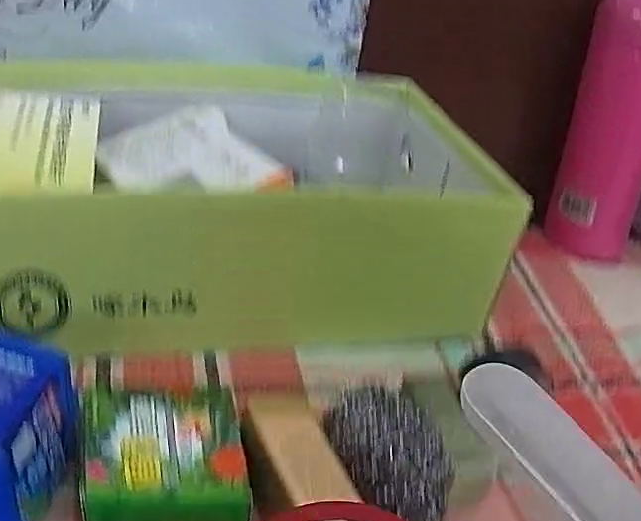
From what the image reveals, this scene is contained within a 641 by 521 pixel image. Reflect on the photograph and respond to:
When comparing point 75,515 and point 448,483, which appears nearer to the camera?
point 75,515

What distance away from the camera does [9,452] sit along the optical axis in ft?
0.69

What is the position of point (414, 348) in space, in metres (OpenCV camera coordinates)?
(0.048, 0.045, 0.377)

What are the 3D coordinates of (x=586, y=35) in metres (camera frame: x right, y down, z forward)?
(0.186, -0.167, 0.488)

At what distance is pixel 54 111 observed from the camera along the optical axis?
367 millimetres

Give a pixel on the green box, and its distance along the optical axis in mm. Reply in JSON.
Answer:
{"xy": [209, 273], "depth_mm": 315}

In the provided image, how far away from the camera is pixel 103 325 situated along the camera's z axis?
1.025 ft

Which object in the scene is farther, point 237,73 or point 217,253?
point 237,73

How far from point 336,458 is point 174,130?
0.670ft

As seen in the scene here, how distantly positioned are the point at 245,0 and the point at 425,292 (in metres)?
0.21

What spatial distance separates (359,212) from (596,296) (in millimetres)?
219

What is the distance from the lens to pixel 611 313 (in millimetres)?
445

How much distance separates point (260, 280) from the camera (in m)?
0.32

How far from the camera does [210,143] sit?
0.37 meters

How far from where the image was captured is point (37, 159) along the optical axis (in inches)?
13.27

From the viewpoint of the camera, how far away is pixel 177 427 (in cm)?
27.2

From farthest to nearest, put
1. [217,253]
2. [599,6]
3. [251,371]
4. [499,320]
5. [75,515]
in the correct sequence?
[599,6] > [499,320] > [251,371] > [217,253] > [75,515]

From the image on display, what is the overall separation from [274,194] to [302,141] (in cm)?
17.0
